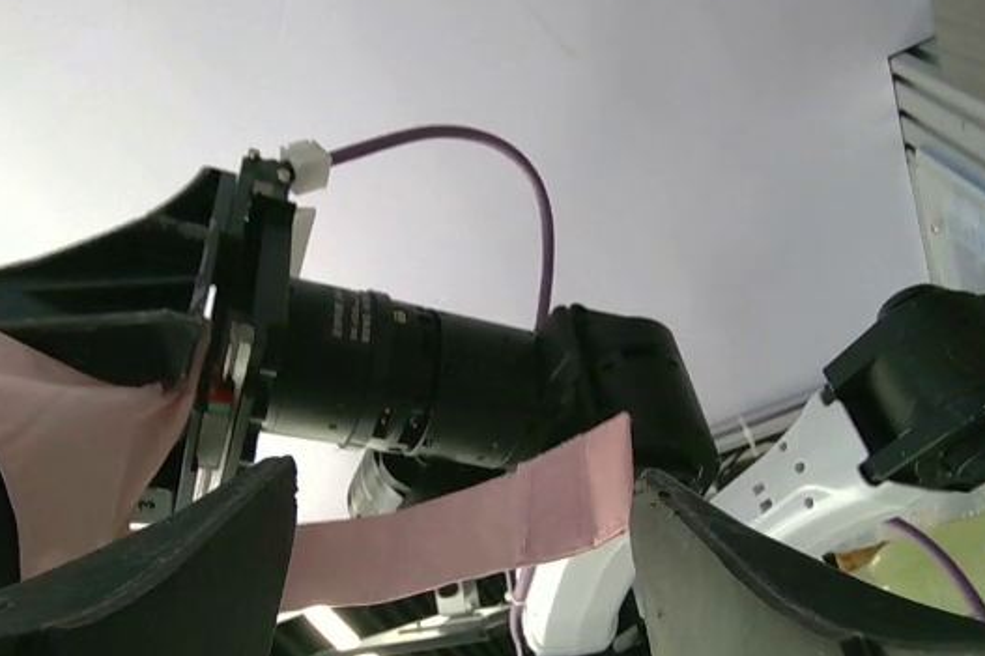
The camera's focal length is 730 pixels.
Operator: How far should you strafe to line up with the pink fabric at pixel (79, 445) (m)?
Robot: 0.088 m to the left
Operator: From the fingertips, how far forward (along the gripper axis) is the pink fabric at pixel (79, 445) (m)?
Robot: ~0.015 m
